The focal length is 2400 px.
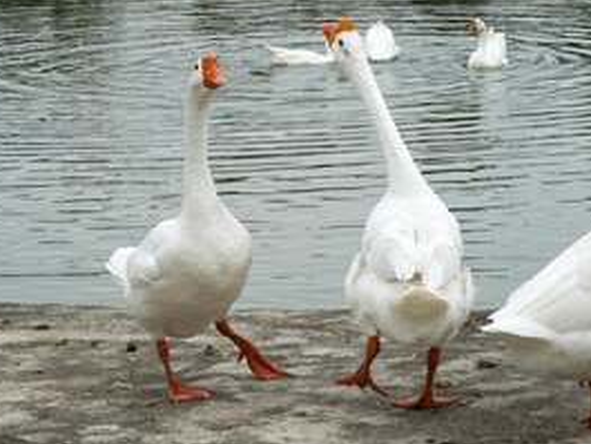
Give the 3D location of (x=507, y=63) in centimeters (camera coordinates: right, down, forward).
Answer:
(198, -148, 2240)

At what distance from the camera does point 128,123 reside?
65.3ft

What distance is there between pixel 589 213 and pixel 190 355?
6.94 meters

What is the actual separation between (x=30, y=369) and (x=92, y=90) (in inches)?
515

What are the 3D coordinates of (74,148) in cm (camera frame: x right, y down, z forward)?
(-174, -58, 1882)

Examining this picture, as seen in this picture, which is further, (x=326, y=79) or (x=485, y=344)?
(x=326, y=79)

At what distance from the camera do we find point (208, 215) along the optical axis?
333 inches

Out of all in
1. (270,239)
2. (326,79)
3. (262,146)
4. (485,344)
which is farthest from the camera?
(326,79)

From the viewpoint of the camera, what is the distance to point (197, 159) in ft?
28.4

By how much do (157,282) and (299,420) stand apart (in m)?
0.79

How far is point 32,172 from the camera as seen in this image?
58.5ft

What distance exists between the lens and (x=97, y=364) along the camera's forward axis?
29.4 feet

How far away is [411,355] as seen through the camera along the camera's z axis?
351 inches

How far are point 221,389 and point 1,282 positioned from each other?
6054mm

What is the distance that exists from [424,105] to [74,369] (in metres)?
12.0

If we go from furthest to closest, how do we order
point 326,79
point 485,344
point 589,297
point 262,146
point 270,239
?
point 326,79, point 262,146, point 270,239, point 485,344, point 589,297

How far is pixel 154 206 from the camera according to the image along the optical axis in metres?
16.4

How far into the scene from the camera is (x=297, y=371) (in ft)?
28.8

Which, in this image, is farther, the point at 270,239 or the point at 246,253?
the point at 270,239

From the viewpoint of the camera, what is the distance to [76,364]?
895cm

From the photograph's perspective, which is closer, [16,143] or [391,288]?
[391,288]

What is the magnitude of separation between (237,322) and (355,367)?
968 mm

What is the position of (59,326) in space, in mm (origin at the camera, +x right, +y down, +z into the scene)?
(-966, 428, 9785)
